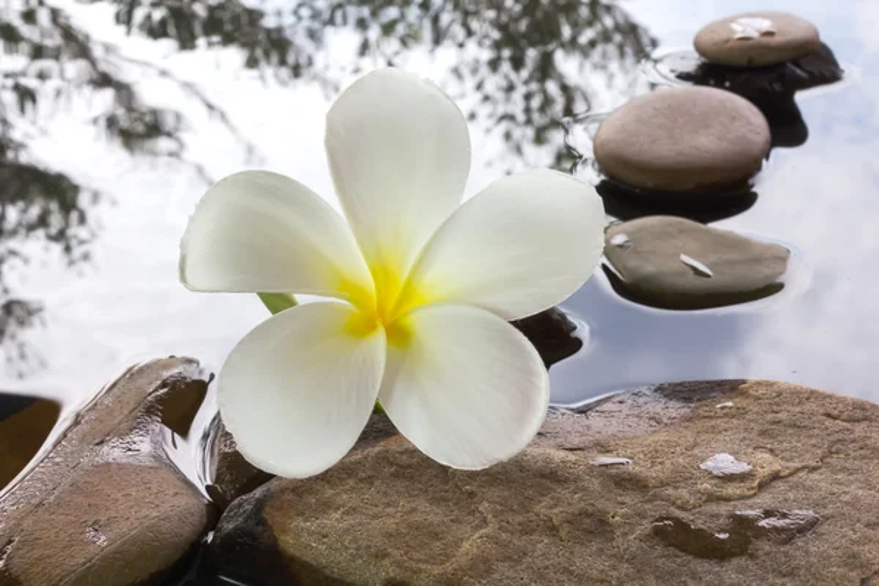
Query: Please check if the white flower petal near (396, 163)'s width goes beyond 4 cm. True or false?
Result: false
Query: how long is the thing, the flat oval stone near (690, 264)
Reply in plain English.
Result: That's around 4.9 cm.
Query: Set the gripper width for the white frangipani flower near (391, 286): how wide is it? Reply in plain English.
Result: Roughly 7.3 cm.
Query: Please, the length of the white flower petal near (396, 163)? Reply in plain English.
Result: It's 3.9 cm long.
